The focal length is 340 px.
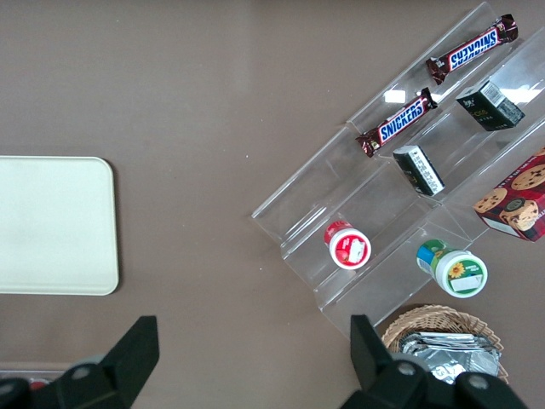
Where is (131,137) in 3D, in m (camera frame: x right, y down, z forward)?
(-0.258, -0.114, 0.599)

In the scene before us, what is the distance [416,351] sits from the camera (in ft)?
1.942

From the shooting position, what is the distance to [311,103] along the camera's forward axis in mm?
583

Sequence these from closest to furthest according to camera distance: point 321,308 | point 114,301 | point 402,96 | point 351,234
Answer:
1. point 351,234
2. point 321,308
3. point 402,96
4. point 114,301

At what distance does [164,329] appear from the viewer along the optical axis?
65.1cm

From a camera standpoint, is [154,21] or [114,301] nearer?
[154,21]

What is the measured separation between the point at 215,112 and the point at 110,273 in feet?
1.165

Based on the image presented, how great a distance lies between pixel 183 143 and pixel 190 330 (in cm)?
35.3

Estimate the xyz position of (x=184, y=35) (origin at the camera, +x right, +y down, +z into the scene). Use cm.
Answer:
(-15.7, -28.0, 57.1)

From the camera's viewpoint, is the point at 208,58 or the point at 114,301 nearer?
the point at 208,58

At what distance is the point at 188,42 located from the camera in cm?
57.2

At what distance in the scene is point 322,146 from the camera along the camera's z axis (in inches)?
23.33

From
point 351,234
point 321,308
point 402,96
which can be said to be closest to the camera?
point 351,234

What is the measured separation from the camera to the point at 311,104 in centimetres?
58.3

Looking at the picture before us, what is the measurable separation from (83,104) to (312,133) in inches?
15.90

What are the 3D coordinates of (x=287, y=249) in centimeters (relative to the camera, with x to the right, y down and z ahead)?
(1.7, 8.5, 60.7)

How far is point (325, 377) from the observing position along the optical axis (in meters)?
0.655

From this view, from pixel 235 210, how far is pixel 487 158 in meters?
0.438

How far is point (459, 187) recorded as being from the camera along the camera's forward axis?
52.7cm

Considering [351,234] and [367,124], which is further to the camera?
[367,124]

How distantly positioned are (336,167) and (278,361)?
1.270ft

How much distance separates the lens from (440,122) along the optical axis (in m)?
0.577

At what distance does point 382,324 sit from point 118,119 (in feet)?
2.016
